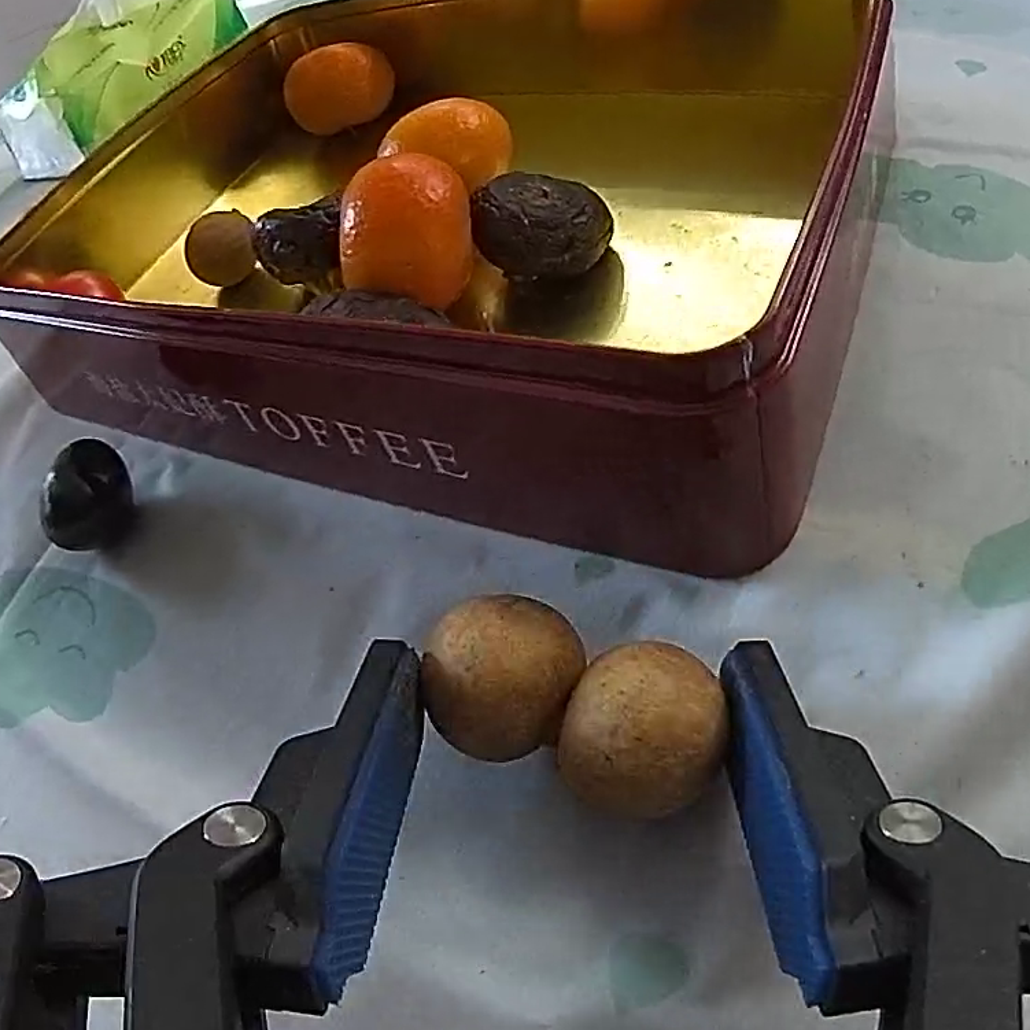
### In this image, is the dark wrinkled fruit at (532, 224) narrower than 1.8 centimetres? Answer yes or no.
no

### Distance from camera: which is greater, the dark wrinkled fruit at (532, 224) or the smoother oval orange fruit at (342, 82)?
smoother oval orange fruit

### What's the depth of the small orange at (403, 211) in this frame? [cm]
18.5

